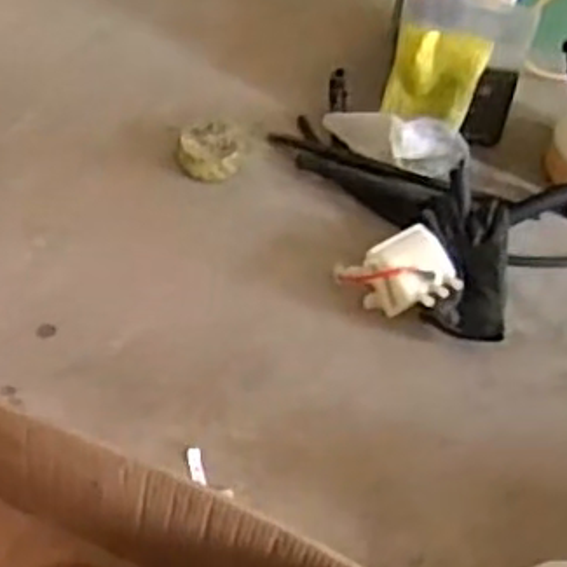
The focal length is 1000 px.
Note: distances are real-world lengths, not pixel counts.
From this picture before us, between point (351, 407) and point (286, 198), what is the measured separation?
340 mm

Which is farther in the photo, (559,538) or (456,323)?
(456,323)

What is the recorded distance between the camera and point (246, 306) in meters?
1.281

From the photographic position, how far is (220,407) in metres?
1.195

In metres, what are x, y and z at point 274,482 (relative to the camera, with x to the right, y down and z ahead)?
(-0.011, 0.227, 1.130)

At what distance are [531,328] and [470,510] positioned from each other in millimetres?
276

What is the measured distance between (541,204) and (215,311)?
47.5 centimetres

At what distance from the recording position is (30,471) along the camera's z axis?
3.266 feet

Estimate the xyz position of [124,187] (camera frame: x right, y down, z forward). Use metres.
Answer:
(-0.220, -0.132, 1.378)

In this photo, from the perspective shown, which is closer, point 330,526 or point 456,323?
point 330,526

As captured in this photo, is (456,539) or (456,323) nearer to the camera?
(456,539)

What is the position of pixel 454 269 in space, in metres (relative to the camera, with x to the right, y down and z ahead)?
(0.213, -0.016, 1.272)

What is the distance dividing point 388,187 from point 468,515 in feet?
1.530

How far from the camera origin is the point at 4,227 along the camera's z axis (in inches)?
51.86

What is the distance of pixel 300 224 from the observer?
1349 millimetres

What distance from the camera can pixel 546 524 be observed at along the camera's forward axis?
43.74 inches

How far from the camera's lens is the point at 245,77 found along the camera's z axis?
151.2cm

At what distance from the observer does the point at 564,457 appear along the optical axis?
1148 millimetres

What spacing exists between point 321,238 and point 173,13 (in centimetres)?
51.7

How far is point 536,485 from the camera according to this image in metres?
1.131

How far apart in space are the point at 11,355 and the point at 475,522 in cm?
58.7
